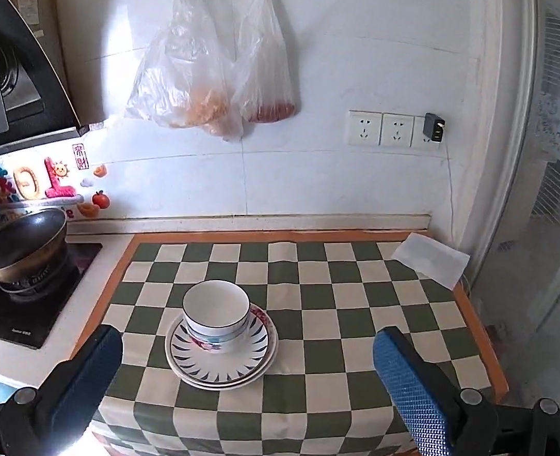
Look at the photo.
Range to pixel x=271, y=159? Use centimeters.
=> Depth: 80.4 centimeters.
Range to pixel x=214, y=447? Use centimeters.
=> Depth: 49.5 centimeters.
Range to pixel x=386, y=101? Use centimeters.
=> Depth: 72.0 centimeters.
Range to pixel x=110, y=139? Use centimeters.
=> Depth: 75.6 centimeters.
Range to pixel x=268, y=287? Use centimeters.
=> Depth: 70.8 centimeters.
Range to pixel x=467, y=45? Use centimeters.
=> Depth: 62.0 centimeters.
